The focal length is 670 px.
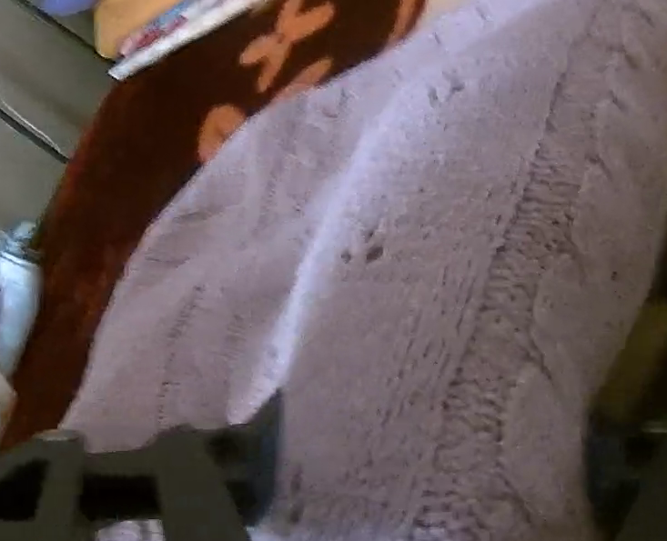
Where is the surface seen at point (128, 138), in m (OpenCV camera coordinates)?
(-0.190, -0.118, 0.598)

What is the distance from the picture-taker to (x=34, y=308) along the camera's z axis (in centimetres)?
55.1

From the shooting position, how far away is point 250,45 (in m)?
0.543

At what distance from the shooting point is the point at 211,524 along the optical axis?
74 mm

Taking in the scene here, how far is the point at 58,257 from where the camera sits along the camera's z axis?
0.576 m

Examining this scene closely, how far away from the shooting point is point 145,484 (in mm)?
87

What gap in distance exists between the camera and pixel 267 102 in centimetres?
47.6

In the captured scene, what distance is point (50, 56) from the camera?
0.741 m

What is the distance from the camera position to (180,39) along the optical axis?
2.043 feet

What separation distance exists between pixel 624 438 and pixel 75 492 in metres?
0.077

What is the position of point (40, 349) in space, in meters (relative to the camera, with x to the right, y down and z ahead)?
(-0.241, 0.065, 0.519)

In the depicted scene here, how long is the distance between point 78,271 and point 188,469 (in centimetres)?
49.0

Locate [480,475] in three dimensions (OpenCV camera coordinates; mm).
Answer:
(21, 30, 95)

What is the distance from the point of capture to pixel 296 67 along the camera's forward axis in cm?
47.1
